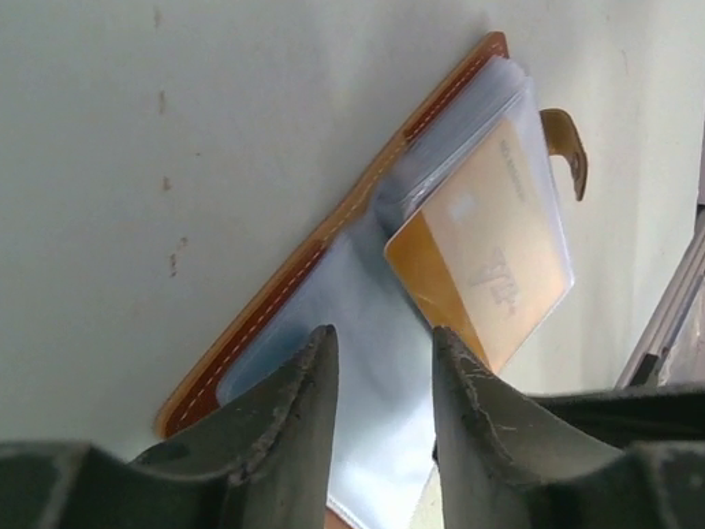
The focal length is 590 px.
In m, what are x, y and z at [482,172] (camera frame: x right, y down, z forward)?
(0.037, -0.026, 0.163)

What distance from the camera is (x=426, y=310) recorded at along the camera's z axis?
0.163 m

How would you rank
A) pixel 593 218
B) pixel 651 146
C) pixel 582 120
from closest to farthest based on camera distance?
pixel 582 120 → pixel 593 218 → pixel 651 146

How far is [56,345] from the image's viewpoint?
105 mm

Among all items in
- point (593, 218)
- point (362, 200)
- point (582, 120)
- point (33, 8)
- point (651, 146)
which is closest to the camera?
point (33, 8)

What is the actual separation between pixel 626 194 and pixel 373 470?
0.861ft

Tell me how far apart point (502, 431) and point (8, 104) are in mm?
87

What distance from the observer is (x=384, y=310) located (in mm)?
164

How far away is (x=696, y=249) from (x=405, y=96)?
500 mm

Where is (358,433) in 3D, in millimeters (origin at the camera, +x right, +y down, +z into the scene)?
(2, 47, 162)

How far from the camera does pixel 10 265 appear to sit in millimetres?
97

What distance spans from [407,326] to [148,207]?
0.278ft

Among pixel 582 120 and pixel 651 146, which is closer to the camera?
pixel 582 120

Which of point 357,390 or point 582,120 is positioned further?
point 582,120

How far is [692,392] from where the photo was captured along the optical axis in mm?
147

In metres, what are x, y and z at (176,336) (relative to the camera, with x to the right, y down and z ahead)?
(-0.036, 0.015, 0.123)

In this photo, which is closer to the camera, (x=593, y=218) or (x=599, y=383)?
(x=593, y=218)

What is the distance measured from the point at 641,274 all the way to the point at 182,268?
0.384 m

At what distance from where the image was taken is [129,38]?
10.4 cm

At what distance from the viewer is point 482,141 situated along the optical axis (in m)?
0.160

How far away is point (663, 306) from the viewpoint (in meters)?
0.485

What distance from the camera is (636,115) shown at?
329mm
